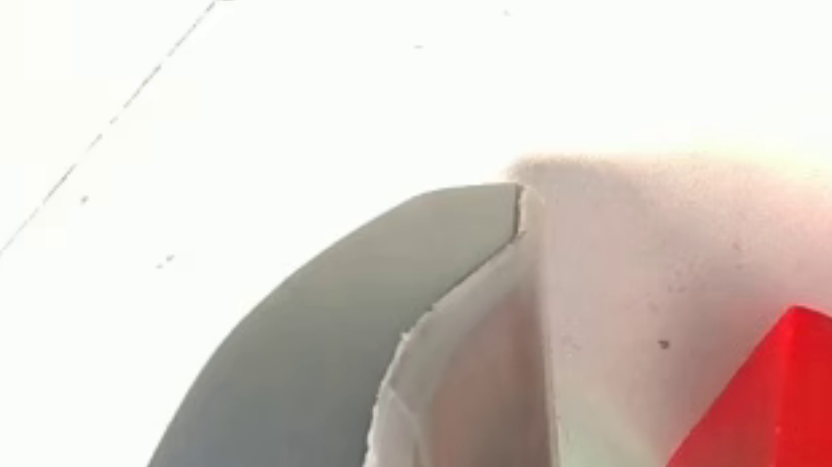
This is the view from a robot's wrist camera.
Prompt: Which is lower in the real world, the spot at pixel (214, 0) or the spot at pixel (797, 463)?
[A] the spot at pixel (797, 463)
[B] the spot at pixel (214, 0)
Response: B

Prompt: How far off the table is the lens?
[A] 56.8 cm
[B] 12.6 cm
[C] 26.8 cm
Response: B

